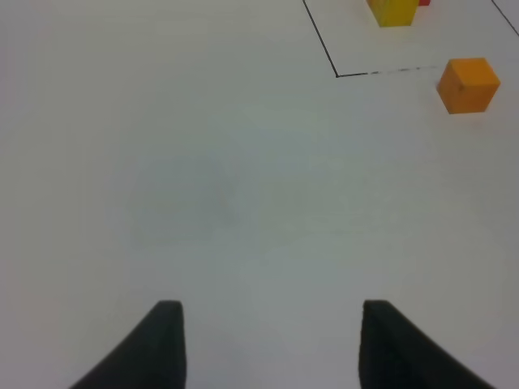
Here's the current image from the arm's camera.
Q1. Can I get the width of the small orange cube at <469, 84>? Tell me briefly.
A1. That'd be about 6.2 cm.

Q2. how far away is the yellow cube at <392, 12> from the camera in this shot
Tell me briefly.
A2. Depth: 59.9 cm.

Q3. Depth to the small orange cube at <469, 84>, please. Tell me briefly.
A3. 49.3 cm or so.

